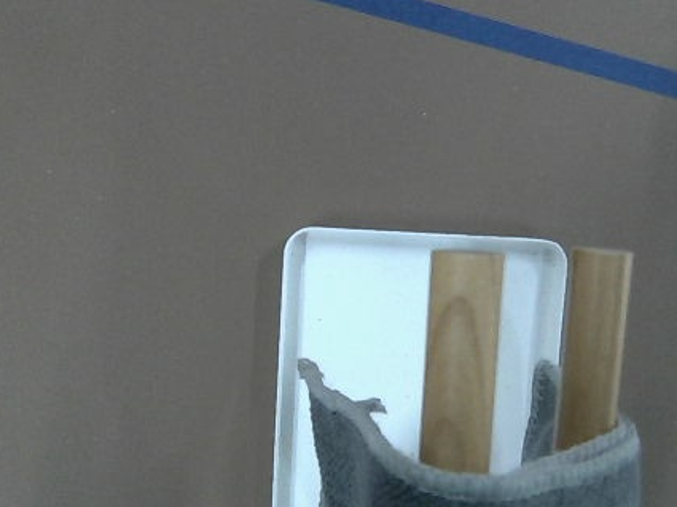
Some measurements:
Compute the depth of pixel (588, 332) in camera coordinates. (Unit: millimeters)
Somewhere near 177 mm.
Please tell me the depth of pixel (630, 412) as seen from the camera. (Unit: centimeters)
28.8 cm.
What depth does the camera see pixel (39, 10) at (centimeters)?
Estimated at 26.4 cm.
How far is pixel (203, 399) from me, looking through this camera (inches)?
10.8 in from the camera.
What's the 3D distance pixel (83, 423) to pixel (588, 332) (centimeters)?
They're about 18.6 cm apart.
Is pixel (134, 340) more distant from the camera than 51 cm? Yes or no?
no
